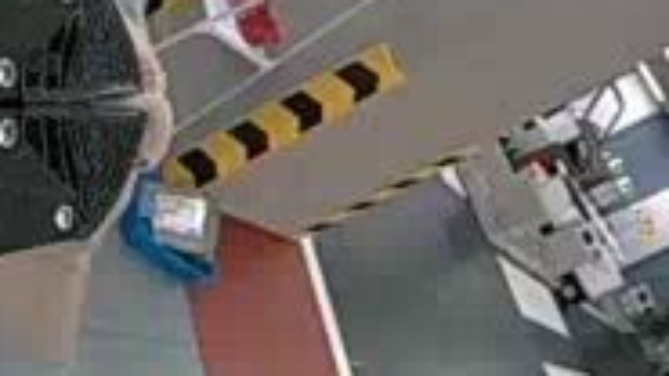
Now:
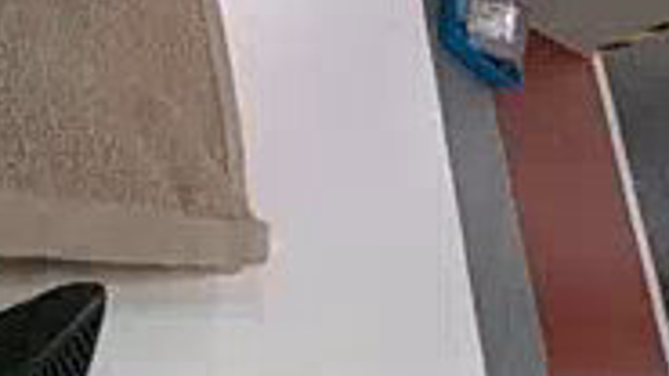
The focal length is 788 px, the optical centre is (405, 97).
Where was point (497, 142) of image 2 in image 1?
[190, 342]
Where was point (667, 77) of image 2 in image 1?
[383, 251]
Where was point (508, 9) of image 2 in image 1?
[196, 202]
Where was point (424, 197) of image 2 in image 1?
out of view
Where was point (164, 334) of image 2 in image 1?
out of view
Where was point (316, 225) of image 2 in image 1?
out of view
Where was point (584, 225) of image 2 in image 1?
out of view
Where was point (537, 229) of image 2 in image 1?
out of view
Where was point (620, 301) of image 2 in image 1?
out of view
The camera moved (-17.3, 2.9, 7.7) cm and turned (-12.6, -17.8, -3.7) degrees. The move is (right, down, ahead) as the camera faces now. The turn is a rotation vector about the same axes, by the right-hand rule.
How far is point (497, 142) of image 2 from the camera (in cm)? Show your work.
Same point in image 1: (190, 342)
Lens distortion: small
With the camera's turn undone = (190, 342) rotated by (12.6, 17.8, 3.7) degrees = (435, 149)
Shift in x = 435 − 497 = -62 px
Pixels from centre = 435 − 405 = 30 px
Depth = (focal length × move right − pixels from centre × move ahead) ÷ shift = (788 × (-17.3) − 30 × 7.7) ÷ (-62) = (-13632.4 − 231) ÷ (-62) = -13863.4 ÷ (-62) = 223.6 cm
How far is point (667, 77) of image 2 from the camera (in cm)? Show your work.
Same point in image 1: (383, 251)
Lens distortion: small
With the camera's turn undone = (383, 251) rotated by (12.6, 17.8, 3.7) degrees = (628, 83)
Shift in x = 628 − 667 = -39 px
Pixels from centre = 628 − 405 = 223 px
Depth = (focal length × move right − pixels from centre × move ahead) ÷ shift = (788 × (-17.3) − 223 × 7.7) ÷ (-39) = (-13632.4 − 1717.1) ÷ (-39) = -15349.5 ÷ (-39) = 393.6 cm
